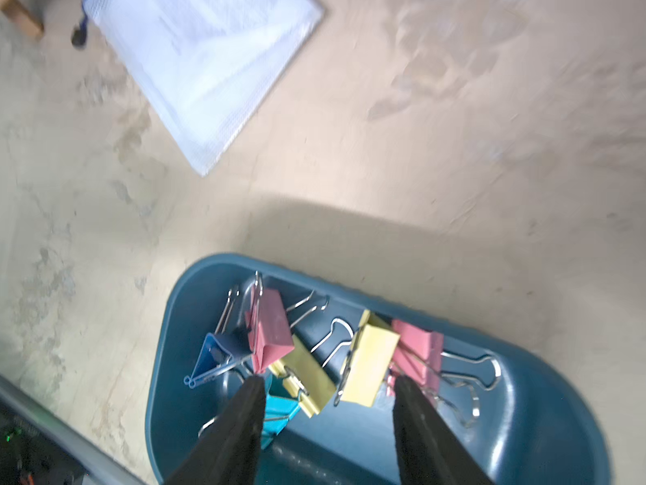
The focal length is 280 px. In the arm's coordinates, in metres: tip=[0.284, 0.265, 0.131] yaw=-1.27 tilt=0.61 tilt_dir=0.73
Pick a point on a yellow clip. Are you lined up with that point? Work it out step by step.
Yellow clip: at (370, 364)
Where the gripper would land if it went straight down: (369, 332)
Gap right in the picture ≈ 0.000 m
Gap up in the picture ≈ -0.020 m
Picture right, in the arm's axes = (cos(yaw), sin(yaw)) = (cos(-1.27), sin(-1.27)) = (0.296, -0.955)
Picture up, in the arm's axes = (-sin(yaw), cos(yaw)) = (0.955, 0.296)
Move = gap right × picture right + gap up × picture up = 0.000 × (0.296, -0.955) + (-0.020) × (0.955, 0.296) = (-0.019, -0.006) m
Target = tip + move = (0.284, 0.265) + (-0.019, -0.006) = (0.265, 0.259) m
Distance to move = √((-0.019)² + (-0.006)²) = 0.01992 m
Lined up (within 0.02 m)? 0.01992 < 0.02, so yes
